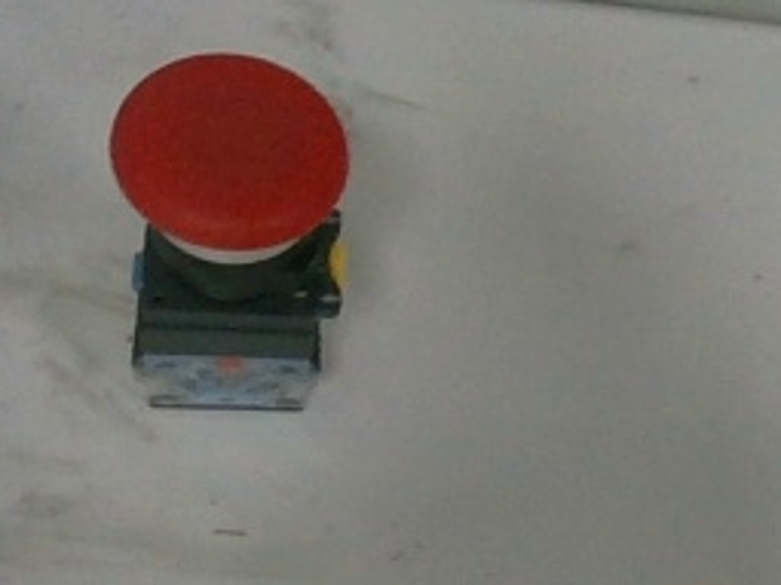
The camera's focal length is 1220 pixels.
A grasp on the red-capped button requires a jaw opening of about 1.5 inches.
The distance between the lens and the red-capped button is 7.8 inches.
